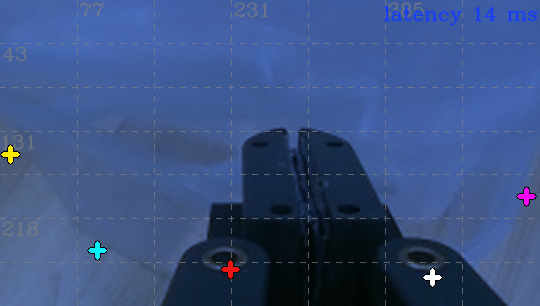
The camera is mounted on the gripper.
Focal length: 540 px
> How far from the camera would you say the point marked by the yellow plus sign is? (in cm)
28.1 centimeters.
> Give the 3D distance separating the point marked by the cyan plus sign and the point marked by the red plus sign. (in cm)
19.1 centimeters.
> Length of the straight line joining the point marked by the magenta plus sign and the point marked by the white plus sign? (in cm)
21.9 centimeters.
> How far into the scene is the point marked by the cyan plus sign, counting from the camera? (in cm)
24.7 centimeters.
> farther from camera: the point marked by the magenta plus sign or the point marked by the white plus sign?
The point marked by the magenta plus sign.
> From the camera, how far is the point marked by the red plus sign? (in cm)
7.4 centimeters.
